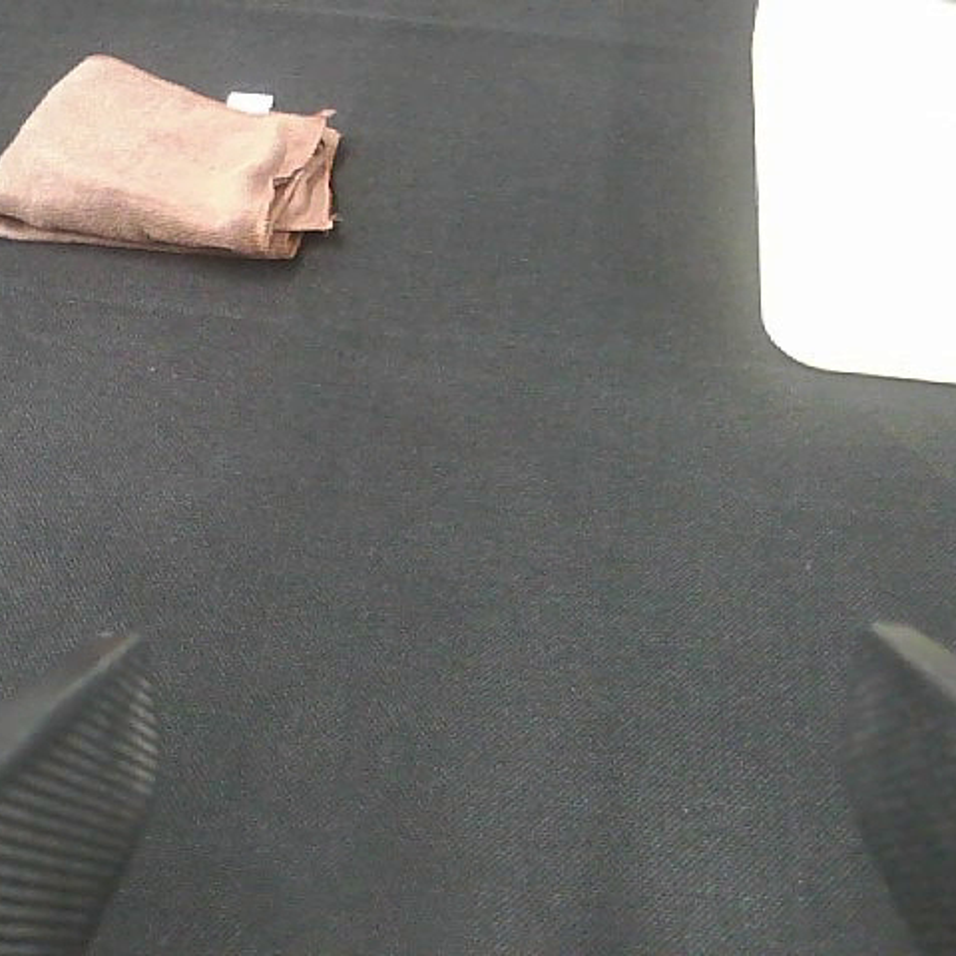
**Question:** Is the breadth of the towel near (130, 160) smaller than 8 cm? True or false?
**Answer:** False

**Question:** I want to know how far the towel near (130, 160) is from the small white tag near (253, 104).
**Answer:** ~10.7 cm

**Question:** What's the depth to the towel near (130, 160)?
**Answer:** Roughly 52.9 cm from the viewpoint.

